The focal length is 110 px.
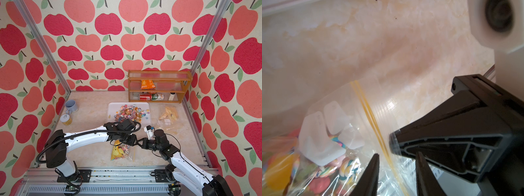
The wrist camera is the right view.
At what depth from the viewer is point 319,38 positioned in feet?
0.466

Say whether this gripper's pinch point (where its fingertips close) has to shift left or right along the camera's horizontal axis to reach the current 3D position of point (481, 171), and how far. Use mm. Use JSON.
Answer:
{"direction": "right", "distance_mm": 67}

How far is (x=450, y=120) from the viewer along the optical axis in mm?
86

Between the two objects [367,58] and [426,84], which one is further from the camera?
[426,84]

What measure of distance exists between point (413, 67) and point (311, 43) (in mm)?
160

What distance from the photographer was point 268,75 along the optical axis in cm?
12.7

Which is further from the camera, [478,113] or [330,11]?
[330,11]

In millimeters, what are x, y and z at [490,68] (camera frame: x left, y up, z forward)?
(-312, 91, 344)

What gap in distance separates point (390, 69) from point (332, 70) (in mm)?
90

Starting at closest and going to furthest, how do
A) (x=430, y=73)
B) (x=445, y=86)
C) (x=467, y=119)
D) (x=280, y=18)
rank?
(x=467, y=119) → (x=280, y=18) → (x=430, y=73) → (x=445, y=86)

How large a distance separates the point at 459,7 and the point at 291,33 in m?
0.319

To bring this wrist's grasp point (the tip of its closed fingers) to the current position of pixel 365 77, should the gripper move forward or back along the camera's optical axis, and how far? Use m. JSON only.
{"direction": "forward", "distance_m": 0.079}

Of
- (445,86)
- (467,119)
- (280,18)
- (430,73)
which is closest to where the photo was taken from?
(467,119)

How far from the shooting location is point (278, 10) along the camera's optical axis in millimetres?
120

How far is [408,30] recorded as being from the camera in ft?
0.642

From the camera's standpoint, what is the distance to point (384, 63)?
0.185 metres

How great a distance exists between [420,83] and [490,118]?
155 millimetres

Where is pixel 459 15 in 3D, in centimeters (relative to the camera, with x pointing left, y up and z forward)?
(-15.3, 17.9, 24.7)

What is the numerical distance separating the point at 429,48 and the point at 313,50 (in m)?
0.199

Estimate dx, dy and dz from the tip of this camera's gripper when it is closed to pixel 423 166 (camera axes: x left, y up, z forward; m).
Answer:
(-0.019, 0.004, -0.019)

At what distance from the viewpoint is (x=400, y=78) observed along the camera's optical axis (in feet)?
0.670

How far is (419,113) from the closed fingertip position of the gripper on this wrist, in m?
0.152

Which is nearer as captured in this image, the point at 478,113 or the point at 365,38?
the point at 478,113

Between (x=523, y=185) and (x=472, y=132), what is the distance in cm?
4.4

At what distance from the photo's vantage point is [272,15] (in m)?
0.120

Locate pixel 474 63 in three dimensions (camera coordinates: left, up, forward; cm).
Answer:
(-22.8, 9.2, 30.1)

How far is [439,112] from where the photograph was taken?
3.69 inches
